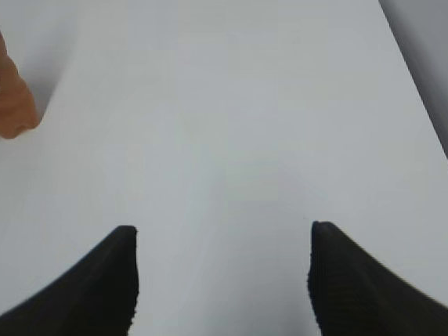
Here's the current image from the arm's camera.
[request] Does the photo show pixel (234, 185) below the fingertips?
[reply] no
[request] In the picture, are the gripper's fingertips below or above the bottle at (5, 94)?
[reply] below
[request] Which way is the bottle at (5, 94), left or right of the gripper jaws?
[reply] left
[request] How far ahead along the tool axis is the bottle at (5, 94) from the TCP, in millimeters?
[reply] 315 mm
